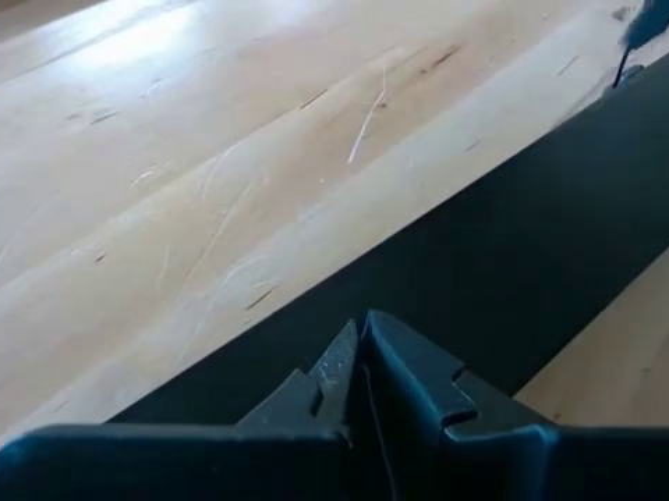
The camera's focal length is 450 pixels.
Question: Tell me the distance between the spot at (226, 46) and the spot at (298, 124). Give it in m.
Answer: 0.044 m

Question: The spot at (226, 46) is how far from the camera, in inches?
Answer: 7.2 in

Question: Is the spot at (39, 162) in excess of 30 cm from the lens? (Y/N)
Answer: N

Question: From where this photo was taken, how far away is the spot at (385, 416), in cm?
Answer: 8.5 cm

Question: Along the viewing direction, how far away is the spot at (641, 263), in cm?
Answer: 16.3 cm

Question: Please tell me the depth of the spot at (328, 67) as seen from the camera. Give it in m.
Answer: 0.192 m

